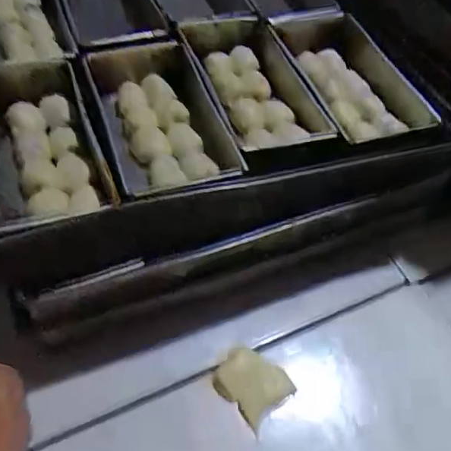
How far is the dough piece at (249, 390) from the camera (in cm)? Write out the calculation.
Opposite edges: (223, 357), (277, 408)
Real span ~ 7.0 cm
Span in the image = sqrt((277 - 223)**2 + (408 - 357)**2) = 74 px
Focal length ~ 490 px
Depth = focal length * real span / span in the image = 490 * 7.0 / 74 = 46.4 cm
